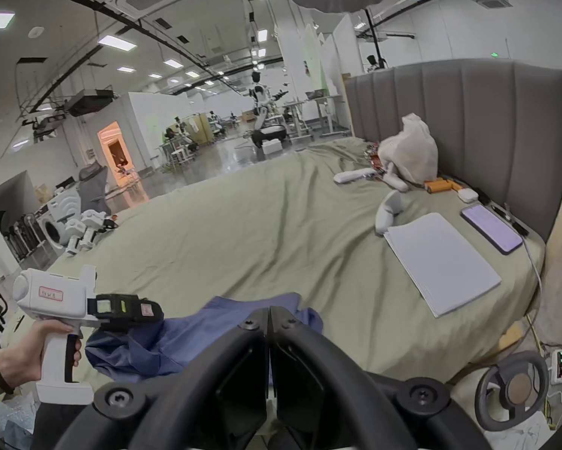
Input: Quick one: the spot at (361,145) or the spot at (162,228), which is farther out from the camera?
Options: the spot at (162,228) | the spot at (361,145)
Output: the spot at (361,145)
Input: Estimate the extra distance from the camera to the spot at (229,202) compared with the spot at (339,187).
Options: 55 millimetres | 83 millimetres | 189 millimetres | 125 millimetres
Output: 125 millimetres
Input: Compute the norm of the vector from the spot at (162,228) to the spot at (310,252).
Options: 598 millimetres | 904 millimetres
Output: 598 millimetres
Input: How far back from the lens is the spot at (329,171)?
Options: 495 millimetres | 779 millimetres | 315 millimetres
Output: 779 millimetres
Input: depth of the spot at (310,252)
Options: 301 millimetres | 638 millimetres | 438 millimetres | 929 millimetres
Output: 438 millimetres
